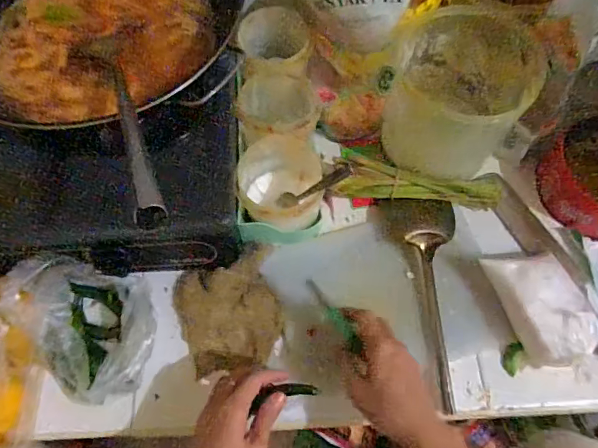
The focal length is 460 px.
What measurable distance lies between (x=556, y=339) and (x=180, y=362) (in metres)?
0.42

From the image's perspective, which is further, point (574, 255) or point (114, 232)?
point (574, 255)

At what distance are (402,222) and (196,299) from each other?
11.07 inches

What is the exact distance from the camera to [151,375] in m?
0.54

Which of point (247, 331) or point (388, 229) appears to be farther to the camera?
point (388, 229)

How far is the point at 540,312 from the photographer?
515 mm

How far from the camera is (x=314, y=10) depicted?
58.3cm

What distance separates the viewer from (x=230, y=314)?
1.826ft

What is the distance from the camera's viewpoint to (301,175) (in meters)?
0.60

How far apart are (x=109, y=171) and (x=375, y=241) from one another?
33.7 cm

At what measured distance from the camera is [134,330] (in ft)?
1.63

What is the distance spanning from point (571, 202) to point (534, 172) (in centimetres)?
6.0

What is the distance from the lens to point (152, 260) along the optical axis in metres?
0.54

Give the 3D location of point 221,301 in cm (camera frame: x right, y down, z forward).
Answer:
(-9.4, 9.5, 55.9)

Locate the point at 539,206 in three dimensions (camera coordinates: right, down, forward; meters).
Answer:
(0.318, -0.023, 0.630)

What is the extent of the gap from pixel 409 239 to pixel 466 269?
0.08 m

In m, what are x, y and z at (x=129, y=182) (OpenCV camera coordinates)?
(-0.196, -0.047, 0.527)

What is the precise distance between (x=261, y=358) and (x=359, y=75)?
0.38 metres

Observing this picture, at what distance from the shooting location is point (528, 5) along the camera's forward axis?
0.54 meters

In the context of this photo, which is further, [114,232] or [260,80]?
[260,80]

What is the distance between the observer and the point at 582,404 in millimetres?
539
